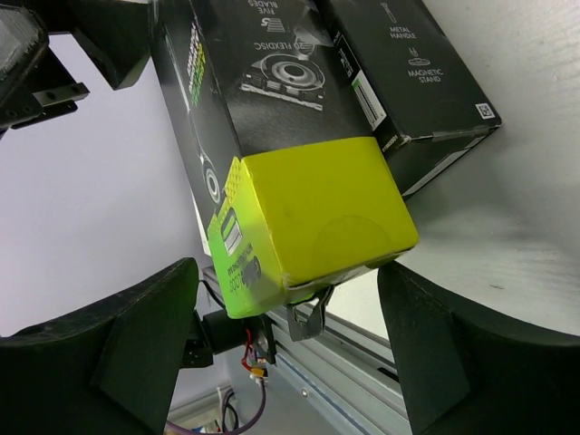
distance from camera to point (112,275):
748mm
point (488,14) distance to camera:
138mm
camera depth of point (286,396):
477mm
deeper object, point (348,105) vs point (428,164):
point (428,164)
